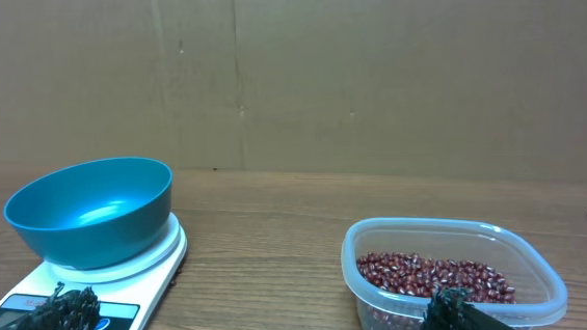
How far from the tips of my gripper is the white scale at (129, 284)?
290 mm in a straight line.
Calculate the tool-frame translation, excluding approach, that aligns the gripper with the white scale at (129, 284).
Go 138 mm left and 163 mm down.
